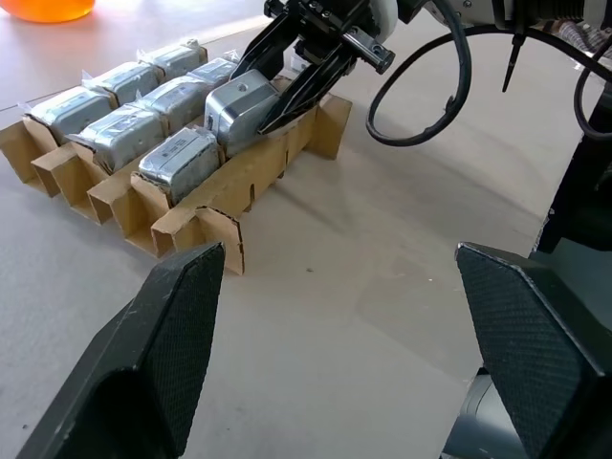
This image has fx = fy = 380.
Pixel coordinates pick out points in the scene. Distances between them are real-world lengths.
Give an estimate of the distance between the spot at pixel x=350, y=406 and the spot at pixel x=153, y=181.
The estimated distance from the spot at pixel x=153, y=181 to the spot at pixel x=350, y=406 is 15.3 cm.
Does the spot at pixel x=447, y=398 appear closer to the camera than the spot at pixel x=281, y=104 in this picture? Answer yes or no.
Yes
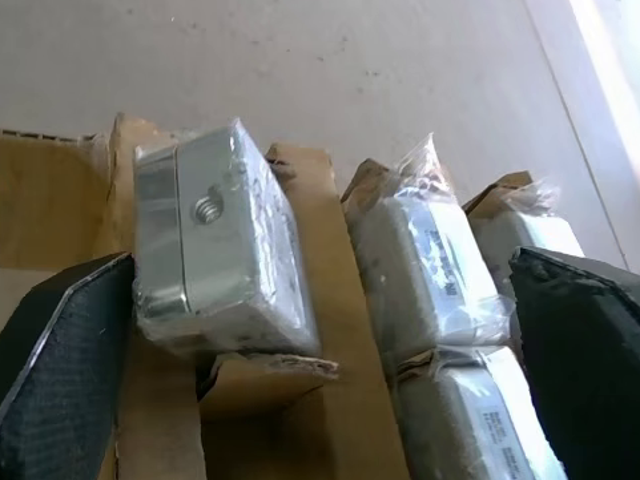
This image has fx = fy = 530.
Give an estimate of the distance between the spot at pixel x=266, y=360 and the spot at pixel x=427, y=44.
The estimated distance from the spot at pixel x=427, y=44 to the spot at pixel x=266, y=360 is 21.9 cm.
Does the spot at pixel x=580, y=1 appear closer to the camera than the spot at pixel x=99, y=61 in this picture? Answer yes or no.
No
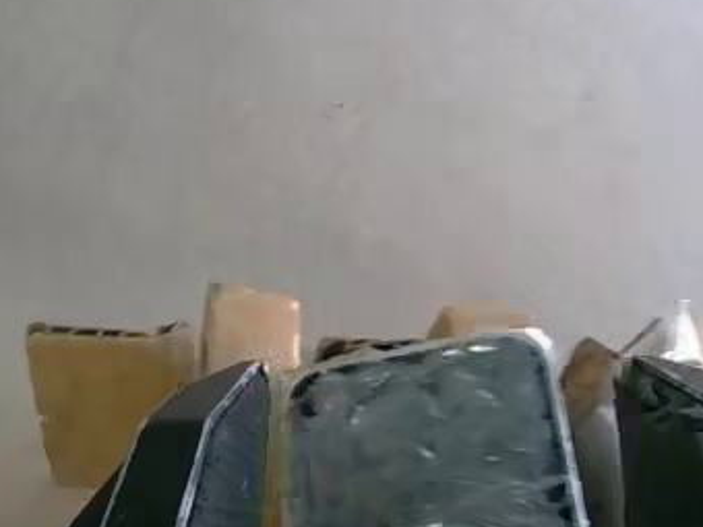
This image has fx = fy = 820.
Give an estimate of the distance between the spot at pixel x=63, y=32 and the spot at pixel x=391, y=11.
The estimated distance from the spot at pixel x=391, y=11 to the spot at pixel x=63, y=32 is 9.3 cm.
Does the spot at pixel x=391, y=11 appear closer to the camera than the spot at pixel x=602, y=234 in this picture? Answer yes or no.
No
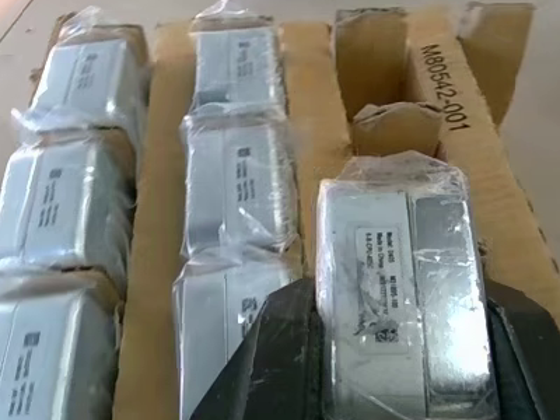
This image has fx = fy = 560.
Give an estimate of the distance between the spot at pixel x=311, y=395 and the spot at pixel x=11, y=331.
The estimated distance from the spot at pixel x=11, y=331 to the spot at pixel x=311, y=395 is 7.8 cm.
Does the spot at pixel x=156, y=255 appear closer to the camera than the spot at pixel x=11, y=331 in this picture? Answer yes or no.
No
